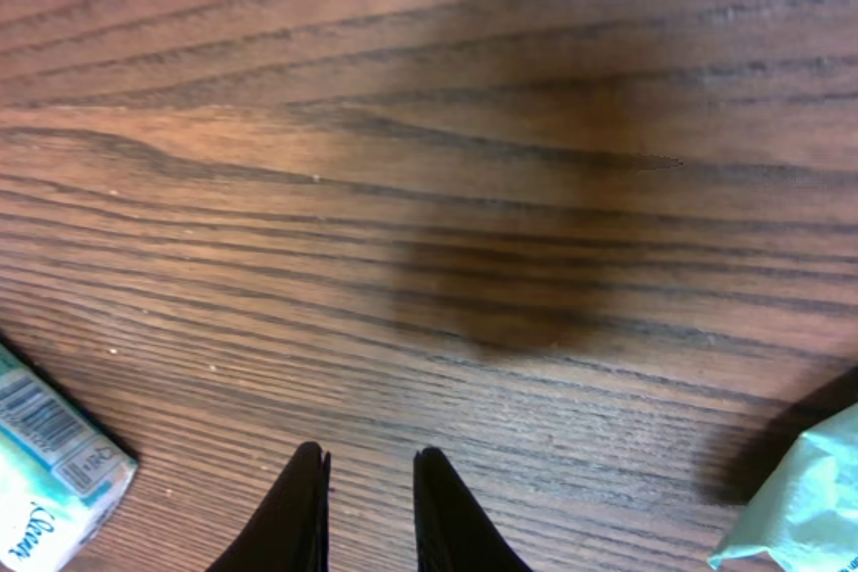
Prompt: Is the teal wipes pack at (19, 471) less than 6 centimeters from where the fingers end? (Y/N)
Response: N

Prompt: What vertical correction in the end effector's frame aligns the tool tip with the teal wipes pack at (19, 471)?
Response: down by 3.8 centimeters

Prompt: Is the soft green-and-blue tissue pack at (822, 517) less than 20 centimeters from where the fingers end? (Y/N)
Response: Y

